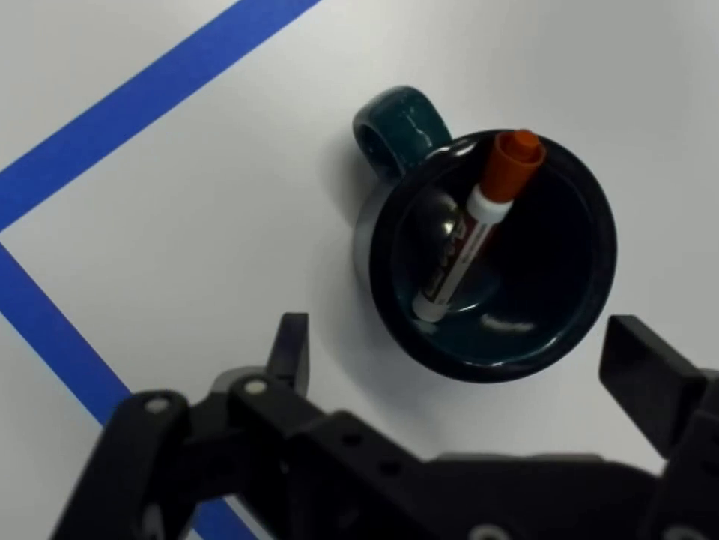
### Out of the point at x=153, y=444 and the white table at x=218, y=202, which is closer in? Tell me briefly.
The point at x=153, y=444, I think.

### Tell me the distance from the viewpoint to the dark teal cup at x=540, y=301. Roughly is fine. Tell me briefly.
27 centimeters.

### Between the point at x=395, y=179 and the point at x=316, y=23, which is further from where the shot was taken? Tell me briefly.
The point at x=316, y=23.

